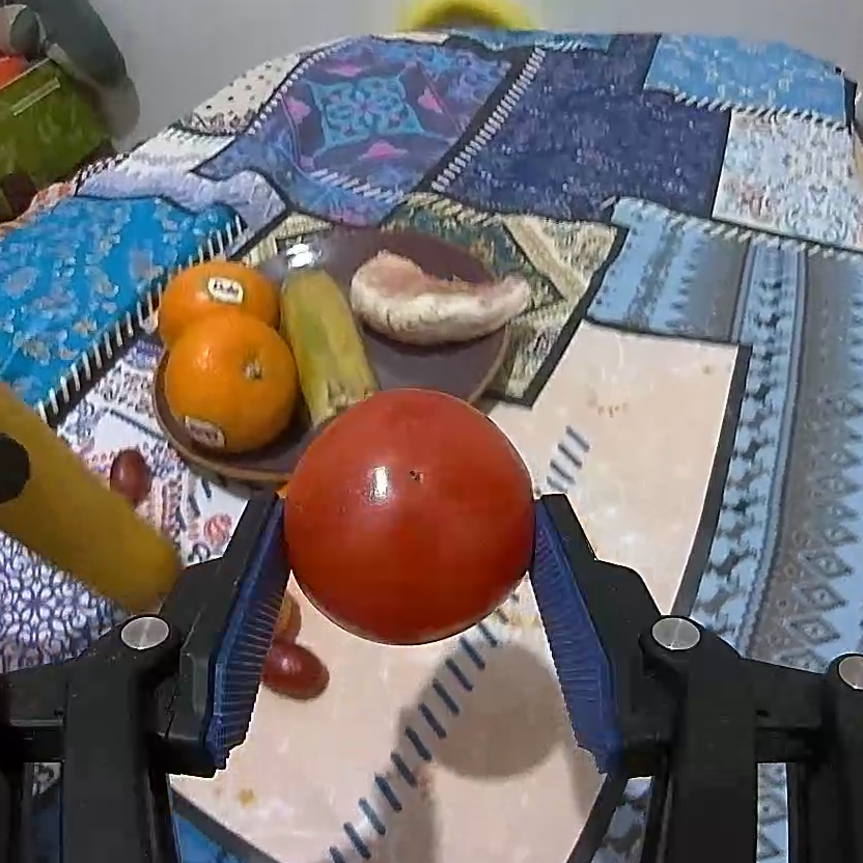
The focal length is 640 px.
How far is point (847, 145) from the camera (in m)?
0.405
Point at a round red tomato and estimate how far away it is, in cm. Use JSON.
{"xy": [408, 504], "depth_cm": 10.2}
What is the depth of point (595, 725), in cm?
6.8
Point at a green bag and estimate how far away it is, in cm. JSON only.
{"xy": [27, 135], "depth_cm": 130.3}
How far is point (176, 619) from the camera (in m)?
0.081
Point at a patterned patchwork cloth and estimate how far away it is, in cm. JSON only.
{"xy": [408, 841], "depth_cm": 16.2}
